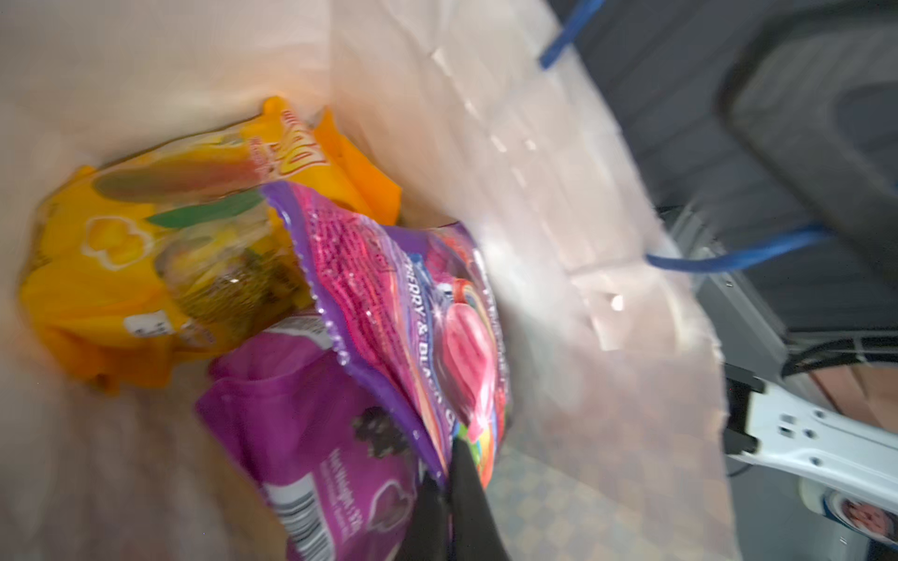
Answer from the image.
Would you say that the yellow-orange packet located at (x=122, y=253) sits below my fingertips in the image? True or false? False.
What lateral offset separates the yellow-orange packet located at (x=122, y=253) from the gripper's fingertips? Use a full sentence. The left/right gap between the gripper fingers and the yellow-orange packet located at (x=122, y=253) measures 0.147 m to the left.
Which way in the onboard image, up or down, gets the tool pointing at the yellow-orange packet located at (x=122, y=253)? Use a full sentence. Pointing the TCP at the yellow-orange packet located at (x=122, y=253) means moving it in the image up.
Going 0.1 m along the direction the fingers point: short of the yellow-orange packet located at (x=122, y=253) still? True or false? false
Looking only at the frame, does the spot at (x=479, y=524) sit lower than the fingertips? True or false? True.
